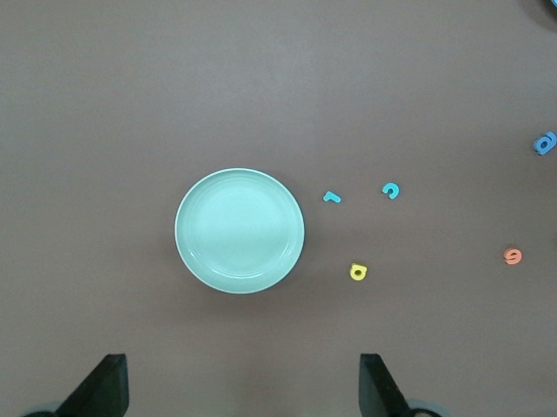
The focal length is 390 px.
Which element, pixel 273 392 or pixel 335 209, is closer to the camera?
pixel 335 209

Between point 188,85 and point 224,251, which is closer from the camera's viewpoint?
point 188,85

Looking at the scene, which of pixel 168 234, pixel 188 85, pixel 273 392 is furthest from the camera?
pixel 273 392

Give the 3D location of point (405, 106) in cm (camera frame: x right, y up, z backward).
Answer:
(19.2, 15.4, -60.0)

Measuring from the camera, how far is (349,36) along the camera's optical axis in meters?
0.580

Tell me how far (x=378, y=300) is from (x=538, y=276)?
26.8 centimetres

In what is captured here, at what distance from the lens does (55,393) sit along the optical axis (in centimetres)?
66.8

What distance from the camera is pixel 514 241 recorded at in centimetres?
64.3

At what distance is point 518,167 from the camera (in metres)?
0.622

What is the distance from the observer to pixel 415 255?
25.29 inches

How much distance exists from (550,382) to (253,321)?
1.746ft

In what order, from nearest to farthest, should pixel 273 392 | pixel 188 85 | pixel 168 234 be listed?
pixel 188 85, pixel 168 234, pixel 273 392

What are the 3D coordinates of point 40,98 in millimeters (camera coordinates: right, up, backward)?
(-361, 166, -583)

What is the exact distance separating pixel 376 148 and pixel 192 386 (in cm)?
50.6

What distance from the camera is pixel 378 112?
60.1 cm

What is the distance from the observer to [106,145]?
59.7 centimetres

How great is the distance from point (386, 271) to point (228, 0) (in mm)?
482

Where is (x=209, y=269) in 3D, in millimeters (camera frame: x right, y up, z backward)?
(-111, -98, -626)

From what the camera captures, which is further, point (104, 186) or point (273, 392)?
point (273, 392)

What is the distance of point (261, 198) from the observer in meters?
0.614

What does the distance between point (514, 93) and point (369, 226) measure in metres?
0.296

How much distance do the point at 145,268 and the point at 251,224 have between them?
0.624ft

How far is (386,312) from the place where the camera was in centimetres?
65.8
